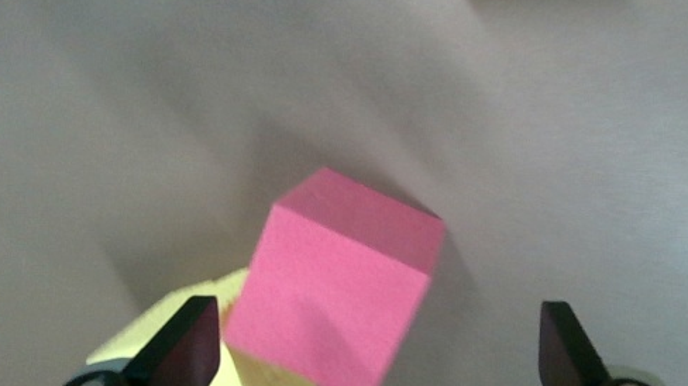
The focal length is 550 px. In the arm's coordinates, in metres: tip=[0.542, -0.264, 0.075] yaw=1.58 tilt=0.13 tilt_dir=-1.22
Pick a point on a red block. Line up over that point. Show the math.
Red block: at (334, 279)
Where the gripper would land: (393, 293)
Error right in the image ≈ -0.020 m
Error up in the image ≈ 0.004 m
Image right, in the arm's axes = (cos(yaw), sin(yaw)) = (cos(1.58), sin(1.58)) = (-0.009, 1.000)
Image up, in the arm's axes = (-sin(yaw), cos(yaw)) = (-1.000, -0.009)
Move = error right · image right + error up · image up = -0.020 · (-0.009, 1.000) + 0.004 · (-1.000, -0.009) = (-0.004, -0.020) m
Goal = tip + move = (0.542, -0.264) + (-0.004, -0.020) = (0.538, -0.284) m
Length of the move = √((-0.004)² + (-0.020)²) = 0.02040 m
Lined up already (within 0.02 m)? 0.02040 ≥ 0.02, so no
